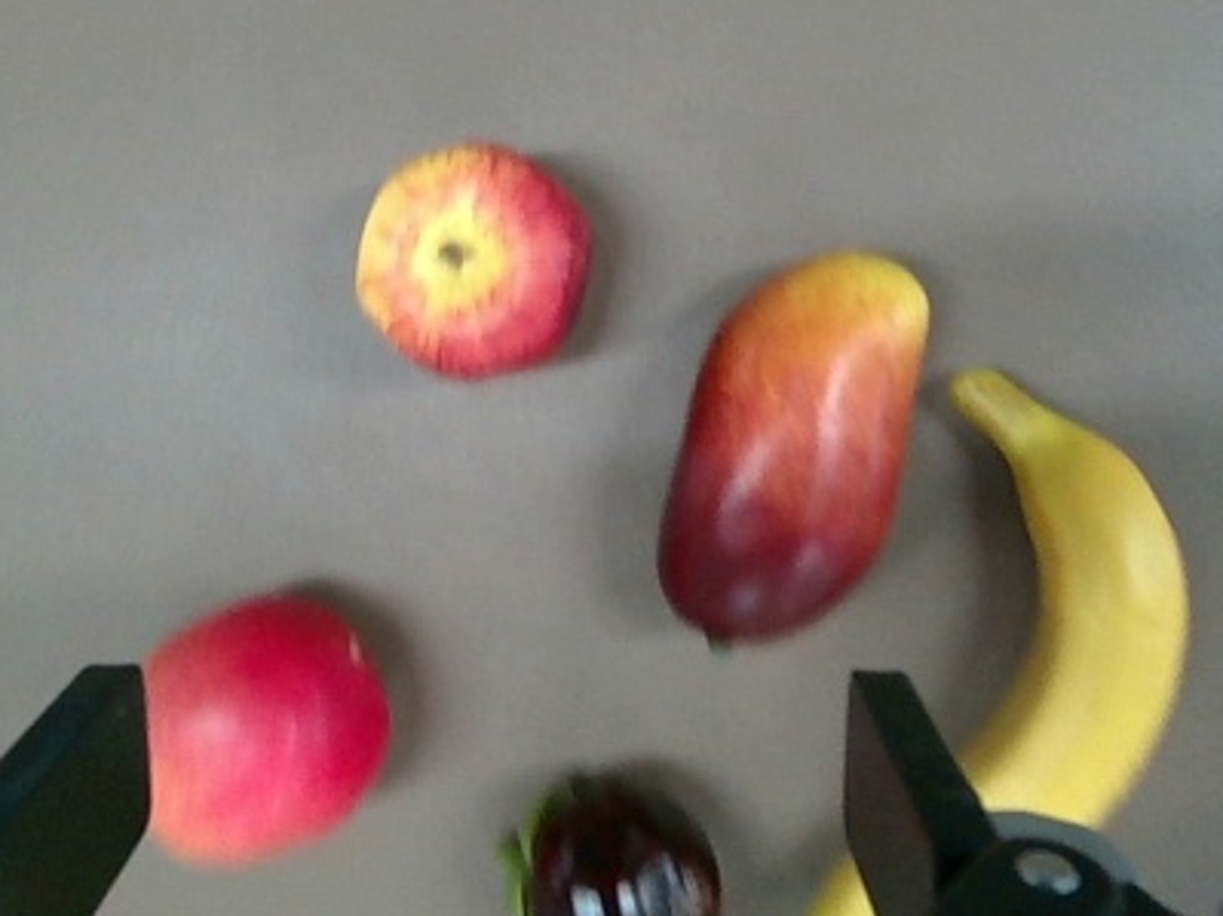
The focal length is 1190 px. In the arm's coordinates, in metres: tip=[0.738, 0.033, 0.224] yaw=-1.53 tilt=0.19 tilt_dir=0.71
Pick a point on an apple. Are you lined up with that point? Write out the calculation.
Apple: pixel (476, 249)
Spot straight below the gripper: (626, 516)
Gap right in the image ≈ -0.035 m
Gap up in the image ≈ 0.083 m
Image right, in the arm's axes = (cos(yaw), sin(yaw)) = (cos(-1.53), sin(-1.53)) = (0.041, -0.999)
Image up, in the arm's axes = (-sin(yaw), cos(yaw)) = (0.999, 0.041)
Move = gap right · image right + gap up · image up = -0.035 · (0.041, -0.999) + 0.083 · (0.999, 0.041) = (0.081, 0.038) m
Goal = tip + move = (0.738, 0.033) + (0.081, 0.038) = (0.819, 0.071) m
Distance to move = √(0.081² + 0.038²) = 0.089 m
Lined up (within 0.02 m)? 0.089 ≥ 0.02, so no
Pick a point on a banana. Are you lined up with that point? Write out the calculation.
Banana: pixel (1068, 739)
Spot straight below the gripper: (626, 516)
Gap right in the image ≈ 0.128 m
Gap up in the image ≈ -0.059 m
Image right, in the arm's axes = (cos(yaw), sin(yaw)) = (cos(-1.53), sin(-1.53)) = (0.041, -0.999)
Image up, in the arm's axes = (-sin(yaw), cos(yaw)) = (0.999, 0.041)
Move = gap right · image right + gap up · image up = 0.128 · (0.041, -0.999) + (-0.059) · (0.999, 0.041) = (-0.054, -0.130) m
Goal = tip + move = (0.738, 0.033) + (-0.054, -0.130) = (0.684, -0.097) m
Distance to move = √((-0.054)² + (-0.130)²) = 0.141 m
Lined up (within 0.02 m)? 0.141 ≥ 0.02, so no
